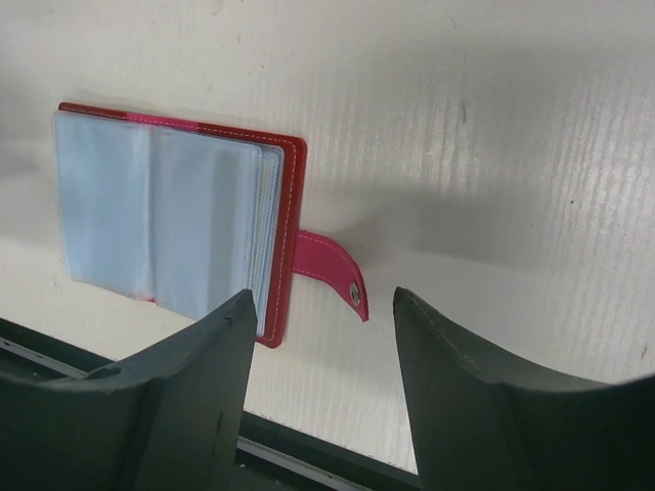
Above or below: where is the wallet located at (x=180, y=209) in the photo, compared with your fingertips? above
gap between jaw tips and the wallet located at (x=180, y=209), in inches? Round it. 4
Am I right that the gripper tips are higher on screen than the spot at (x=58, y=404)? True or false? true
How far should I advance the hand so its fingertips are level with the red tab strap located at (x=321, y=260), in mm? 31
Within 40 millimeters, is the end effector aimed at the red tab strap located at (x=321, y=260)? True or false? true
